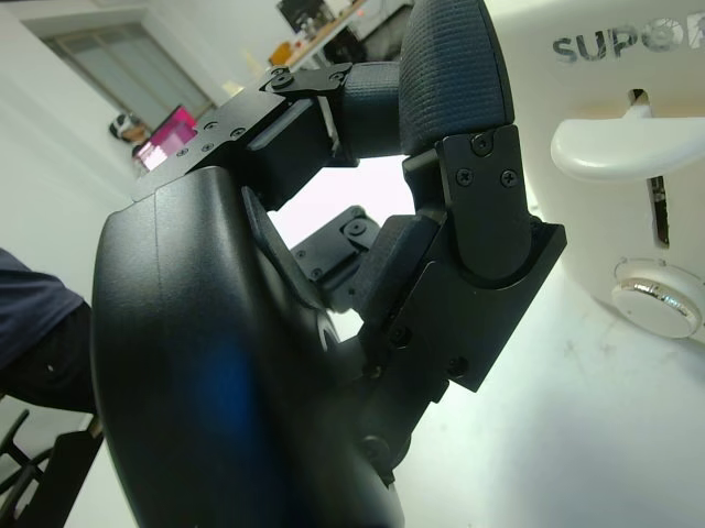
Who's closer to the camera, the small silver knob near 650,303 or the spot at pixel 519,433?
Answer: small silver knob near 650,303
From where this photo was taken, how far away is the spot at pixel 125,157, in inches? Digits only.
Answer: 84.1
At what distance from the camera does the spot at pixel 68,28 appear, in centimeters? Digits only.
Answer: 229.0
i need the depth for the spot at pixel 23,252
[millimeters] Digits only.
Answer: 1548
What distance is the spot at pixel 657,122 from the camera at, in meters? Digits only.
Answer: 0.077
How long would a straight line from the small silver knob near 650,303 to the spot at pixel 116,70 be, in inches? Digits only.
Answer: 129.3
